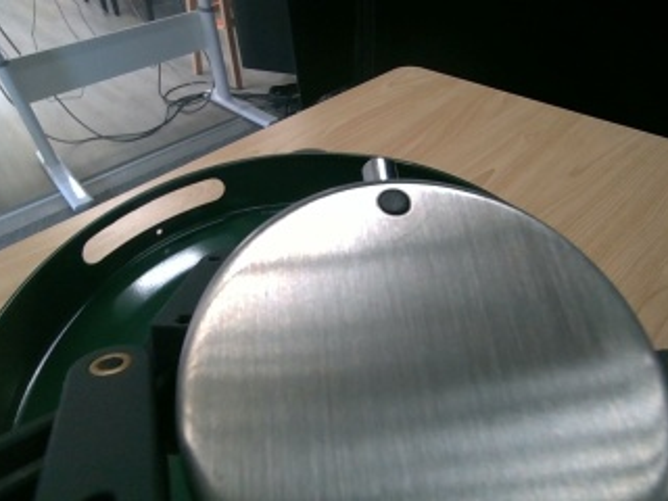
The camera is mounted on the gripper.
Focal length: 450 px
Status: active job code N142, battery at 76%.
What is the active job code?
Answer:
The active job code is N142.
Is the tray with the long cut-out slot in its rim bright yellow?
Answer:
No, the tray with the slot in its rim is dark green.
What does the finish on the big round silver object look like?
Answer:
Brushed metal with fine lines
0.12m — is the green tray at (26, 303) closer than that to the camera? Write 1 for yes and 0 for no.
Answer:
0
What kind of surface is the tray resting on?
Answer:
The tray is resting on a light wood-look table.
